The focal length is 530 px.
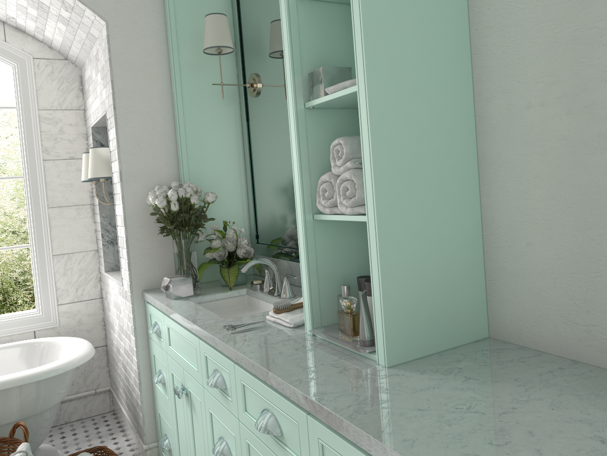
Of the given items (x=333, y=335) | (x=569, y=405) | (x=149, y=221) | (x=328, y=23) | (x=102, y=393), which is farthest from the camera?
(x=102, y=393)

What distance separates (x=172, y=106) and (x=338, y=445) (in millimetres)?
2480

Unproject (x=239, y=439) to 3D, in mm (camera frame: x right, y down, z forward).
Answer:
(-237, 857, 1934)

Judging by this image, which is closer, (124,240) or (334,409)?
(334,409)

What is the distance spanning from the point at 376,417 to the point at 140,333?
2254 millimetres

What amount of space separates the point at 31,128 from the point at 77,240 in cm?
91

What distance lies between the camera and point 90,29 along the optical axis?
130 inches

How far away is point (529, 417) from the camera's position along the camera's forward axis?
47.3 inches

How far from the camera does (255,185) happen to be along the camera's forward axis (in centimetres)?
335

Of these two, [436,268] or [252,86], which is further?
[252,86]

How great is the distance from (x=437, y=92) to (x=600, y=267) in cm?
70

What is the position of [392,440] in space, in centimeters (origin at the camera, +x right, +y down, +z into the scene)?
(19, 51, 114)

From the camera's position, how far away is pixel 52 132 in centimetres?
403

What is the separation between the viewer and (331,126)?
2011 mm

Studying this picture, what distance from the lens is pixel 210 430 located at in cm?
224

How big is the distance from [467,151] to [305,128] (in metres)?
0.59

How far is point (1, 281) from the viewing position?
326 inches

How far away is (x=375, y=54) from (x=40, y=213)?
3328 millimetres

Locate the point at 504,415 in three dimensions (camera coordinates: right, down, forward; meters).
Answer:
(0.47, 0.49, 1.22)

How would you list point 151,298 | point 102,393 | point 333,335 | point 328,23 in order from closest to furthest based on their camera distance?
point 333,335
point 328,23
point 151,298
point 102,393

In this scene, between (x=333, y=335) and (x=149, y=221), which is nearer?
(x=333, y=335)

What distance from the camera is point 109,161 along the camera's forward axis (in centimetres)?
341

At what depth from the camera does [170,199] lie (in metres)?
2.92
